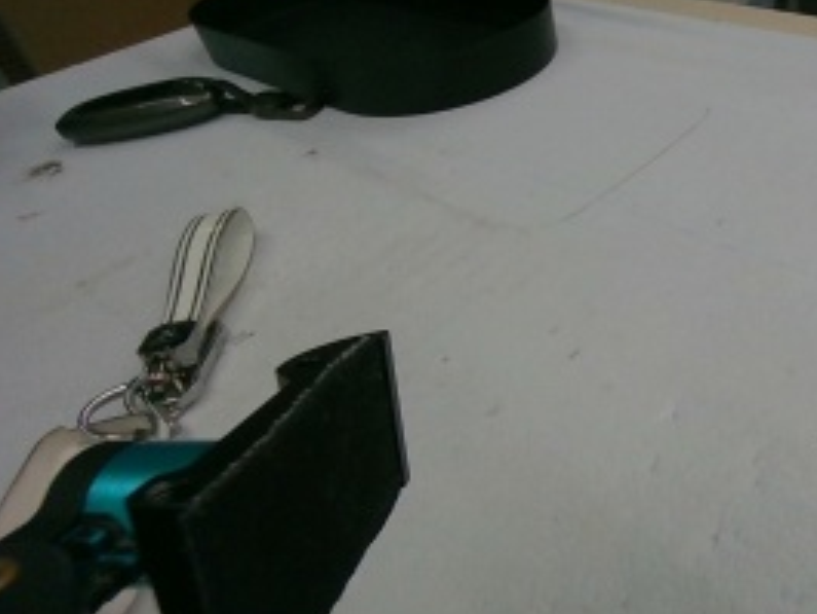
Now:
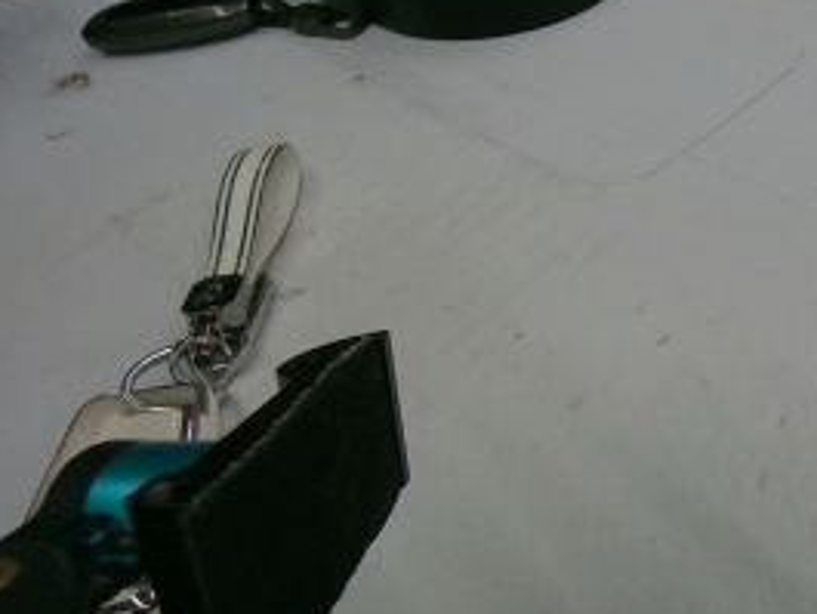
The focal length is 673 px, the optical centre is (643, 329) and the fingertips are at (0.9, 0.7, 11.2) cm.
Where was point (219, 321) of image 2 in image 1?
[172, 361]
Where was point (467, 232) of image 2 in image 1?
[403, 276]
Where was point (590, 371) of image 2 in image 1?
[508, 384]
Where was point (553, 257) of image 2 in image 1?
[479, 292]
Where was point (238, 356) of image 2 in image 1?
[189, 391]
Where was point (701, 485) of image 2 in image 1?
[601, 471]
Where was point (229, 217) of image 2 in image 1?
[185, 273]
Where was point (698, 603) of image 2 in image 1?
[594, 567]
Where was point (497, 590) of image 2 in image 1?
[417, 570]
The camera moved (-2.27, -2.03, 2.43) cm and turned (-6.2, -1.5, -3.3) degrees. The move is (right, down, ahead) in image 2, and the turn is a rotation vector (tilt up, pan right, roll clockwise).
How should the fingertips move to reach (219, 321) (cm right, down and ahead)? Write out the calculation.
Match in image 1: (172, 361)
Lens distortion: small
Without the rotation = (172, 361) rotated by (6.2, 1.5, 3.3) degrees = (198, 262)
Disparity in y = 262 - 321 = -59 px
Pixels from centre = 262 - 329 = -67 px
Depth = (focal length * move down - pixels from centre * move ahead) / disparity = (673 * (-2.03) - (-67) * 2.43) / (-59) = (-1366.19 - (-162.81)) / (-59) = -1203.38 / (-59) = 20.4 cm
Right of the camera: about -13.0 cm
Down from the camera: about -0.2 cm
From the fingertips = (right, down, depth) - fingertips = (-13.0, -0.2, 20.4) - (0.9, 0.7, 11.2) = (-13.9, -0.9, 9.2) cm
Would the fingertips close on that exact spot? no
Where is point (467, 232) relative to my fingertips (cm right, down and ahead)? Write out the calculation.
Match in image 1: (403, 276)
Lens distortion: small
Without the rotation = (403, 276) rotated by (6.2, 1.5, 3.3) degrees = (425, 189)
Disparity in y = 189 - 232 = -43 px
Pixels from centre = 189 - 329 = -140 px
Depth = (focal length * move down - pixels from centre * move ahead) / disparity = (673 * (-2.03) - (-140) * 2.43) / (-43) = (-1366.19 - (-340.2)) / (-43) = -1025.99 / (-43) = 23.9 cm
Right of the camera = (x - centre x) * depth / focal length = (467 - 643) * 23.9 / 673 = -6.3 cm
Down from the camera = (y - centre y) * depth / focal length = (232 - 329) * 23.9 / 673 = -3.4 cm
From the fingertips = (right, down, depth) - fingertips = (-6.3, -3.4, 23.9) - (0.9, 0.7, 11.2) = (-7.2, -4.1, 12.7) cm
Would the fingertips close on that exact spot? no
